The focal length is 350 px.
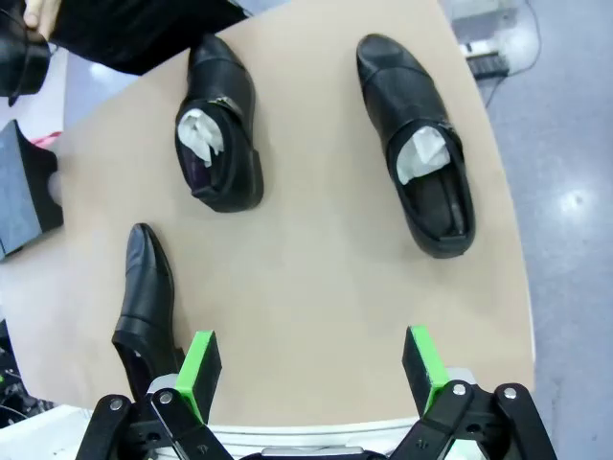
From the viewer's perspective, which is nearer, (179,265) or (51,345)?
(179,265)

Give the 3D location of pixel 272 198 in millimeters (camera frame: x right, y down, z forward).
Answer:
(-43, -50, 443)

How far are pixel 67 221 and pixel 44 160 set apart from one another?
141mm

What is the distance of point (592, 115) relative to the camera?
0.987m

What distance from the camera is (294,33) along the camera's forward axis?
42.6cm

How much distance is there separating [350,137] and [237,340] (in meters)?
0.309

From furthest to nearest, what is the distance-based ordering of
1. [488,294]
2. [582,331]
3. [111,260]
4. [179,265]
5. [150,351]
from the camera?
[582,331]
[111,260]
[179,265]
[150,351]
[488,294]

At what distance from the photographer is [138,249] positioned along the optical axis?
0.475 meters

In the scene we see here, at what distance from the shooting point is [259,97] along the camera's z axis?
445mm

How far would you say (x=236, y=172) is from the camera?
0.380 m

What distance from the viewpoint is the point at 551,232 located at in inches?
42.33

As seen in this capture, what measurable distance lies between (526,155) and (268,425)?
123.2cm

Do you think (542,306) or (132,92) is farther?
(542,306)

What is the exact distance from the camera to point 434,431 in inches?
2.99

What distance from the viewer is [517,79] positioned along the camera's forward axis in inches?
42.79

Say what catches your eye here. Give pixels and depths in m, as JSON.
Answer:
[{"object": "shoes", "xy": [417, 144], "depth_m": 0.306}]

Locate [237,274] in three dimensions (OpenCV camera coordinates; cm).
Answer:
(-9.3, 4.9, 46.2)

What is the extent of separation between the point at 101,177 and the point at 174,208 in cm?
19.2
